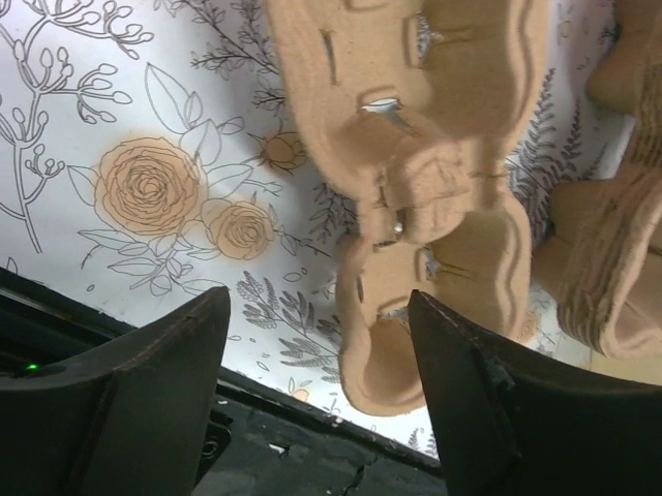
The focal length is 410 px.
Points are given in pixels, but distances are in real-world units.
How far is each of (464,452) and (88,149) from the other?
6.01 inches

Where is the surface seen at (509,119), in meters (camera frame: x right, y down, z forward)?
(0.074, -0.053, 0.160)

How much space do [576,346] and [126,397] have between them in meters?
0.348

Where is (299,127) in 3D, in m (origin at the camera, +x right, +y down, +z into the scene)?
(-0.007, -0.039, 0.128)

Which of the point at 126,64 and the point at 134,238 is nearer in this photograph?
the point at 126,64

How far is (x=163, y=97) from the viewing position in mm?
148

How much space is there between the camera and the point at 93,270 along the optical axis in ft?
0.526

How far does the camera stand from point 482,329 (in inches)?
4.07

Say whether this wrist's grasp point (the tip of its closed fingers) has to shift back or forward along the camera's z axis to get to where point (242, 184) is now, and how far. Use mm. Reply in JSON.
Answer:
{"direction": "forward", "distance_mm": 22}

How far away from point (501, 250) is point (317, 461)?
172 mm

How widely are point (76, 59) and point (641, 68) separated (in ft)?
0.759

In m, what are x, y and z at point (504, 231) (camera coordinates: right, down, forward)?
(0.083, -0.009, 0.185)

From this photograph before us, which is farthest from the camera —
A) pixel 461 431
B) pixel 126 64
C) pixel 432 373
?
pixel 126 64

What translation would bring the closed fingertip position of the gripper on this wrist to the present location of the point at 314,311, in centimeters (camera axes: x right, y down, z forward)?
(-0.3, 1.3, 5.9)

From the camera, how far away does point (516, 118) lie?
0.160 metres

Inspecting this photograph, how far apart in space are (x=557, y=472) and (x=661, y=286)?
9.88 inches

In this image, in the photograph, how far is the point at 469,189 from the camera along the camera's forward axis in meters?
0.160

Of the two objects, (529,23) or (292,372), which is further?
(292,372)

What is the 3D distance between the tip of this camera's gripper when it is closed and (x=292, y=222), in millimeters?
50

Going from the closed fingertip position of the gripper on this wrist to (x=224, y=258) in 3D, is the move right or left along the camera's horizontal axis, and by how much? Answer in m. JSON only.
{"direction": "left", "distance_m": 0.042}

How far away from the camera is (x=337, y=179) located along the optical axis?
0.138 meters

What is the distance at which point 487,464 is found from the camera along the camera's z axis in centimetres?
7.7

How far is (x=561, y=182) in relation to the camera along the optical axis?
0.245 meters

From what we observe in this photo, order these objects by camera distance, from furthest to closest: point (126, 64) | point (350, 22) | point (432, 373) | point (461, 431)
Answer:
point (350, 22) → point (126, 64) → point (432, 373) → point (461, 431)

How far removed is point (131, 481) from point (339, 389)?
17.0cm

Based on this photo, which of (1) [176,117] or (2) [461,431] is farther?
(1) [176,117]

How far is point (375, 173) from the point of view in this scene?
0.496 feet
